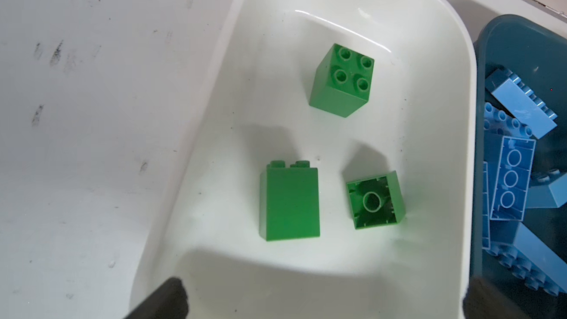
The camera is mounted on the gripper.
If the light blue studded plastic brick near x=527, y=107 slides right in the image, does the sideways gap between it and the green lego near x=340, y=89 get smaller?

no

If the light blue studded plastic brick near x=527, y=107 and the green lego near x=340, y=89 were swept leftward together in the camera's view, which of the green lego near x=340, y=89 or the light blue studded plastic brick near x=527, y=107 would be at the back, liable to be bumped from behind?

the light blue studded plastic brick

